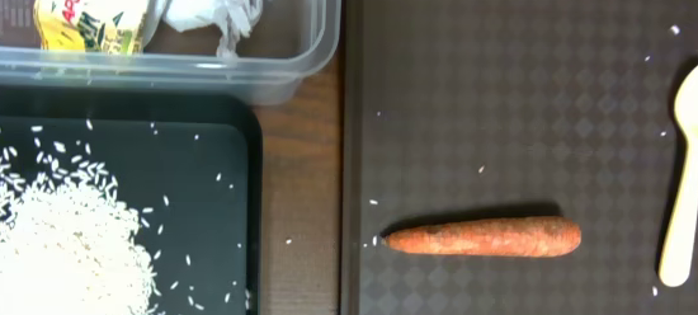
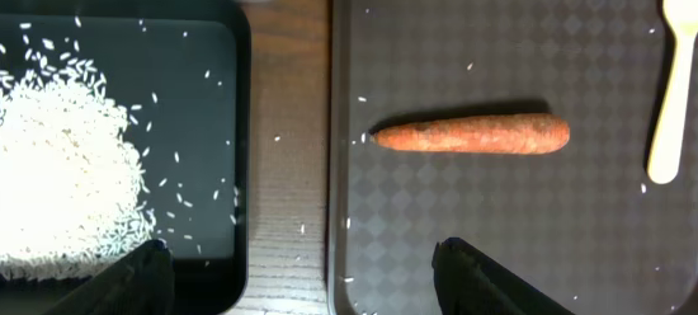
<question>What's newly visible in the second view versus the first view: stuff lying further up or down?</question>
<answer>down</answer>
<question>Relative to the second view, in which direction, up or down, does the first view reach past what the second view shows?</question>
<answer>up</answer>
